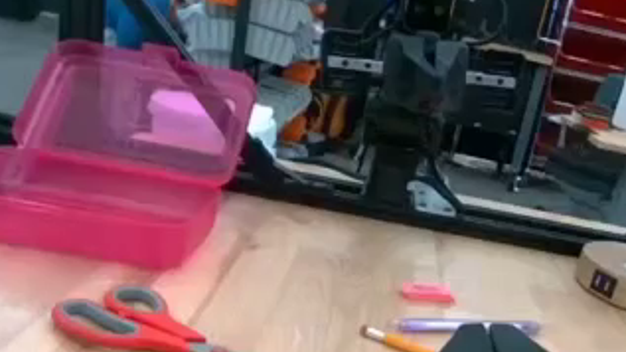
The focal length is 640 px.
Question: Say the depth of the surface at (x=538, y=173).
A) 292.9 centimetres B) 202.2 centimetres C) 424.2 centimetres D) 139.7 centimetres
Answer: C)

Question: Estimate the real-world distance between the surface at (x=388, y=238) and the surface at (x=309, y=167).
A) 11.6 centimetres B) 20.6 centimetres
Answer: B)

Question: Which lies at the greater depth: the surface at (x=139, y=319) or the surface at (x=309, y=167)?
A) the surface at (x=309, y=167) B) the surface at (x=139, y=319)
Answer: A)

